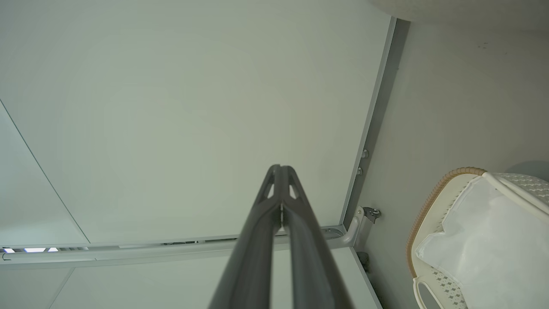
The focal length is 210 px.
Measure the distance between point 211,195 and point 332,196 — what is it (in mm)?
512

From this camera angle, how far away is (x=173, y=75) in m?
0.614

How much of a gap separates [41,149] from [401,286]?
4.229ft

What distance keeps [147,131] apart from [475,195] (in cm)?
86.4

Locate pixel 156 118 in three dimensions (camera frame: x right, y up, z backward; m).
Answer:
(-0.377, 0.114, -0.672)

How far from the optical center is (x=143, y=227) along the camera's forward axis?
0.899 metres

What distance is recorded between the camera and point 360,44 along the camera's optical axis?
61.6 centimetres

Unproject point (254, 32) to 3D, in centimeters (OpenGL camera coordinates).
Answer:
(-5.2, 33.8, -57.9)

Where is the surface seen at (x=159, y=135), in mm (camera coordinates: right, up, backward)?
(-384, 63, -700)

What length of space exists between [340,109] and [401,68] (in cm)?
22.6

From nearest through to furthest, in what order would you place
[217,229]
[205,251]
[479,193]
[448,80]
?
[479,193]
[448,80]
[205,251]
[217,229]

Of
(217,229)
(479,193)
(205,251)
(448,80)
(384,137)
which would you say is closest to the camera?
(479,193)

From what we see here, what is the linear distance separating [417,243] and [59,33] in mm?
1035

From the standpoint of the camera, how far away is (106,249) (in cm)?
86.6

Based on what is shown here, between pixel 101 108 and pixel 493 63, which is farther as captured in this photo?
pixel 101 108

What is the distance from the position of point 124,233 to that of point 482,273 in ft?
3.901

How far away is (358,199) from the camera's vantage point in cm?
96.7

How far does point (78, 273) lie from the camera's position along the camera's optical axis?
2.465ft

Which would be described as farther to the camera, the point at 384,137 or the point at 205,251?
the point at 205,251

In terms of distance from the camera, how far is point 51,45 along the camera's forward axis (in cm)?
53.9

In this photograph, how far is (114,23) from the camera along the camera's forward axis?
0.534 m

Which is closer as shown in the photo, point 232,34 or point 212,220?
point 232,34

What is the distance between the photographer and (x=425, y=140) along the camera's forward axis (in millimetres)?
585
